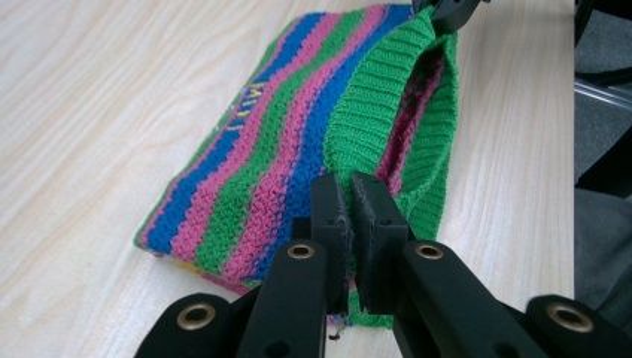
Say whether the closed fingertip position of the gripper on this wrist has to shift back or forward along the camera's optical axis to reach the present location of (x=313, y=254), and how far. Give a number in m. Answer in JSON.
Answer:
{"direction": "back", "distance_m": 0.043}

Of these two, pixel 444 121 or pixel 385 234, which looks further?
pixel 444 121

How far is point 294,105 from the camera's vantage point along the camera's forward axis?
0.148 meters

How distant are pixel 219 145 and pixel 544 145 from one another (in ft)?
0.682

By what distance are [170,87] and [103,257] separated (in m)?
0.113

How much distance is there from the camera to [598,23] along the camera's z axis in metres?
1.335

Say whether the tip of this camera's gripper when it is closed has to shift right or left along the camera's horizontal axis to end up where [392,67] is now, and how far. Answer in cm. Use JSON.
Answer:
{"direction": "right", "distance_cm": 1.8}

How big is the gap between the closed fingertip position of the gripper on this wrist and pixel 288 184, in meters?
0.020

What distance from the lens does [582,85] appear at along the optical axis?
118.2 centimetres

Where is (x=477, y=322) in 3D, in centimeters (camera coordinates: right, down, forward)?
(2.6, 2.3, 5.2)

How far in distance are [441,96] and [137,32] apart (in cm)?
21.7

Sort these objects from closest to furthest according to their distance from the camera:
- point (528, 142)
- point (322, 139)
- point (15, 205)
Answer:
point (322, 139) < point (15, 205) < point (528, 142)

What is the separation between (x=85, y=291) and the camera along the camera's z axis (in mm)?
155

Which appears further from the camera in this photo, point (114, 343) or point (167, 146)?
point (167, 146)

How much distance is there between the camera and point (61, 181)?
17.9 cm

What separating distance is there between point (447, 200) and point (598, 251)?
191mm

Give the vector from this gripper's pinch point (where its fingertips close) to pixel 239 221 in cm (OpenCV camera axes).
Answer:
(-4.1, 1.0, 2.1)

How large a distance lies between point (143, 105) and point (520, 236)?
24.2 cm

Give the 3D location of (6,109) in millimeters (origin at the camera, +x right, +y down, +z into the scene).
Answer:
(-189, -43, 196)

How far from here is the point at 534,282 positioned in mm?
173

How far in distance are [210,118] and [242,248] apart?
0.380 ft

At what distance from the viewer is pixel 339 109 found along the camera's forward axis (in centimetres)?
11.9

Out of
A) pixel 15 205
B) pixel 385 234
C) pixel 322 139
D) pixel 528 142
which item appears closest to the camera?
pixel 385 234

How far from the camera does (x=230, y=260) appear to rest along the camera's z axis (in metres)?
0.116

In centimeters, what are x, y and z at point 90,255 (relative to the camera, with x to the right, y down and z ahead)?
(-11.4, 3.9, 16.2)

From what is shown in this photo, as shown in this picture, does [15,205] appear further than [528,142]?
No

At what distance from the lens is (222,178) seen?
5.66 inches
